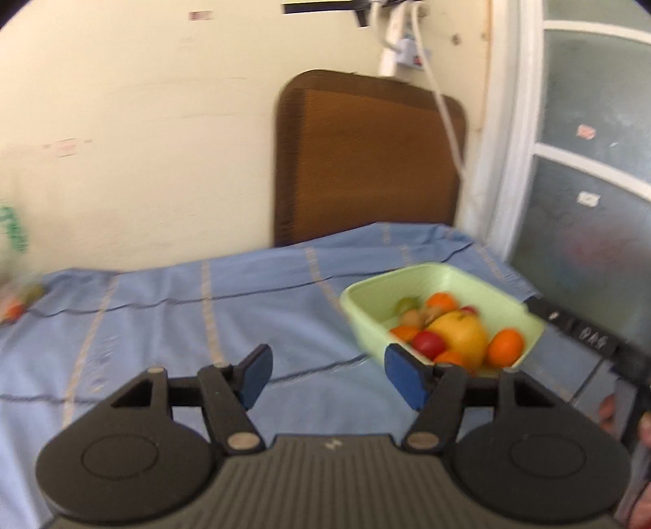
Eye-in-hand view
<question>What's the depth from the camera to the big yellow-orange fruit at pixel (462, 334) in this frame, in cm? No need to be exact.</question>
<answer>About 24 centimetres.</answer>
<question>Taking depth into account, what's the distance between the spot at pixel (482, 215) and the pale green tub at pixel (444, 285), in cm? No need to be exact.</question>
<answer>I'd say 33 centimetres.</answer>
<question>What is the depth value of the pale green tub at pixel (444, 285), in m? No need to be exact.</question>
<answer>It's roughly 0.36 metres from the lens.</answer>
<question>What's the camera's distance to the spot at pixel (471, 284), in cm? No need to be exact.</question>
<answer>34 centimetres or so.</answer>
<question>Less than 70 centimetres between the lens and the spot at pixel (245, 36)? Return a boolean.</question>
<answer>true</answer>
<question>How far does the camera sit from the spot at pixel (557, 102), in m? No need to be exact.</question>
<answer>The depth is 0.37 metres.</answer>
